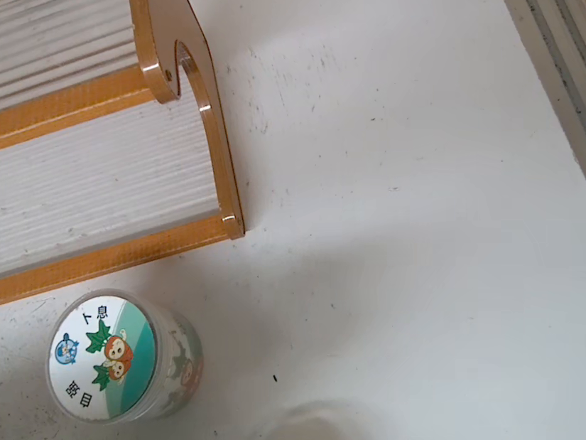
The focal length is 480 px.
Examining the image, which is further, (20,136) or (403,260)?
(403,260)

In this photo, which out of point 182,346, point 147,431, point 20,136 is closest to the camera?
point 20,136

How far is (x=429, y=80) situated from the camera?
16.89 inches

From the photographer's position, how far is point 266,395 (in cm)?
36.2

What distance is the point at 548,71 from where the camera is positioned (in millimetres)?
441

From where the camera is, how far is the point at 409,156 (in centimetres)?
40.9

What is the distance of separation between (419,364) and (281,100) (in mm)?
241

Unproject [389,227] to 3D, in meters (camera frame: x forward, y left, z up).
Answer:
(0.392, -0.077, -0.007)

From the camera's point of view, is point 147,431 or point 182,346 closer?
point 182,346

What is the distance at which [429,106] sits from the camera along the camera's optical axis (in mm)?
421

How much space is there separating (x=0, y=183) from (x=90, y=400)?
26.8 centimetres

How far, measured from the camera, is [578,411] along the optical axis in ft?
1.105

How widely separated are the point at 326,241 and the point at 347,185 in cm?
4.8

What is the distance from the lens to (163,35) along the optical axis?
0.928 ft

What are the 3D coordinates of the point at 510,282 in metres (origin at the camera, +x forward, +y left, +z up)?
(0.369, -0.163, -0.045)

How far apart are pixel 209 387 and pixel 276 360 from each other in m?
0.058

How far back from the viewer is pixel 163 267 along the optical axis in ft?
1.322

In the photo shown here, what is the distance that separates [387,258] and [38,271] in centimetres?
30.6

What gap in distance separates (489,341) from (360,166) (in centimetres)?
16.2

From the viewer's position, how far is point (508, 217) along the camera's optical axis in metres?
0.385

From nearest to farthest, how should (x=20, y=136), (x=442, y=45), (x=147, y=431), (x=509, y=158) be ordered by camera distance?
(x=20, y=136)
(x=147, y=431)
(x=509, y=158)
(x=442, y=45)

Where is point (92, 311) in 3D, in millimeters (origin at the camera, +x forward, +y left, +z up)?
(311, 136, -58)
